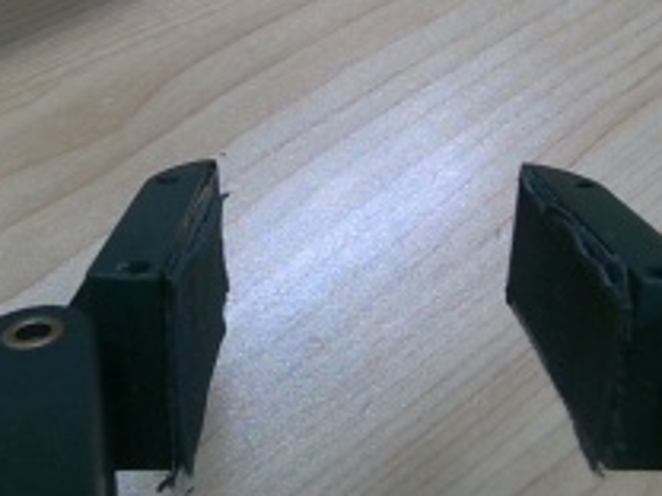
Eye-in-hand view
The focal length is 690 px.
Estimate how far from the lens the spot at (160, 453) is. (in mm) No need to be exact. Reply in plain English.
The z-distance from the camera to the spot at (160, 453) is 83mm.
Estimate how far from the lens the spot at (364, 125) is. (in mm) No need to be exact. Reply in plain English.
The z-distance from the camera to the spot at (364, 125) is 162mm.
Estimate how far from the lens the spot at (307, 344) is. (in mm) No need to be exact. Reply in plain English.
The z-distance from the camera to the spot at (307, 344) is 137mm.
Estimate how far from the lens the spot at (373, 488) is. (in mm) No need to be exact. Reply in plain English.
The z-distance from the camera to the spot at (373, 488) is 127mm.
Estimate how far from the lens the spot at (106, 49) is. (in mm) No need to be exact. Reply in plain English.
The z-distance from the camera to the spot at (106, 49) is 161mm.
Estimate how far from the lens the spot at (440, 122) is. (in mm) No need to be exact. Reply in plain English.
The z-distance from the camera to the spot at (440, 122) is 166mm.
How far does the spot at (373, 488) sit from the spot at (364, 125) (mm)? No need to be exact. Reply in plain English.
The 3D distance between the spot at (364, 125) and the spot at (373, 488) comes to 81mm.
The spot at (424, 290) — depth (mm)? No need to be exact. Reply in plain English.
The depth of the spot at (424, 290) is 146mm.
